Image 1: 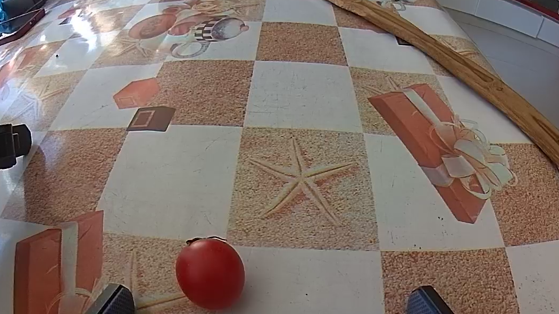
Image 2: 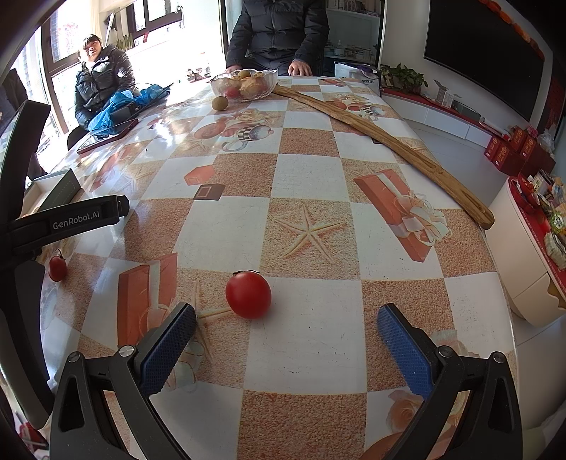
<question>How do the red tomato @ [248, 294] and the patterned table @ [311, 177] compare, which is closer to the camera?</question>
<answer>red tomato</answer>
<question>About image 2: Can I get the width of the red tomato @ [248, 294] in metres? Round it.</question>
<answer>0.02</answer>
